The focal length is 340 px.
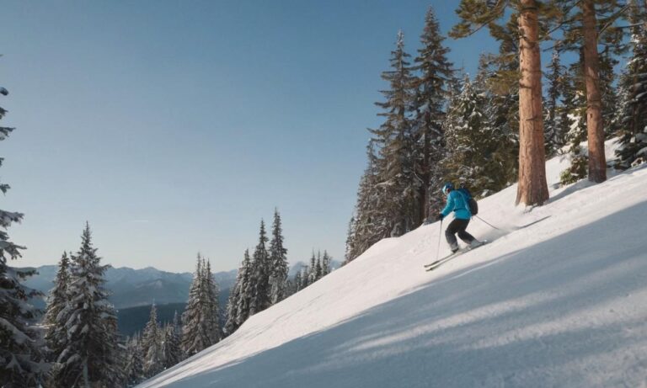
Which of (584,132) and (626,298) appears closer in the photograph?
(626,298)

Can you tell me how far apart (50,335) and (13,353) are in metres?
12.9

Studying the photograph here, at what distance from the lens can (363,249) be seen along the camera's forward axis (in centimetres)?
3612

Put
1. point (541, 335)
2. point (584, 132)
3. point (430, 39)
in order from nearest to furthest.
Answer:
point (541, 335) < point (584, 132) < point (430, 39)

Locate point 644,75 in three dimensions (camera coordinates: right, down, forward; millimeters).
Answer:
(15261, -5655, 16156)

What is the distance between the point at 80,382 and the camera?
20703mm

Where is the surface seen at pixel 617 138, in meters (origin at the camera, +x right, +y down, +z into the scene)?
(14.67, -2.77, 16.91)

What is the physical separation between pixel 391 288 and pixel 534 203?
5456mm

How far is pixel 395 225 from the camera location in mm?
29578

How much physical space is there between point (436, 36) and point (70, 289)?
1196 inches

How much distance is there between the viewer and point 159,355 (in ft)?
184

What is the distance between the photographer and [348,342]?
4.75 m

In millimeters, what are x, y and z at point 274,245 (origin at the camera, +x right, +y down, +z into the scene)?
(-7974, 8315, 54906)

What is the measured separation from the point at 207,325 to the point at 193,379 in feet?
148

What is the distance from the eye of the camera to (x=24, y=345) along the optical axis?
11.2 metres

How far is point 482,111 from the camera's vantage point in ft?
76.9

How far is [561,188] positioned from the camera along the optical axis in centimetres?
1197

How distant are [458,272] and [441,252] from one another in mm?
3699

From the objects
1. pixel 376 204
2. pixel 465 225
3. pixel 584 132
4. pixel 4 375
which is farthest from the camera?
pixel 376 204

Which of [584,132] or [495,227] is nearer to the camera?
[495,227]

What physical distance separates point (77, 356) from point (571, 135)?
32.2 meters

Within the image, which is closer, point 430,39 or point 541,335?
point 541,335

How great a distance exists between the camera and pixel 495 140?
76.2 ft
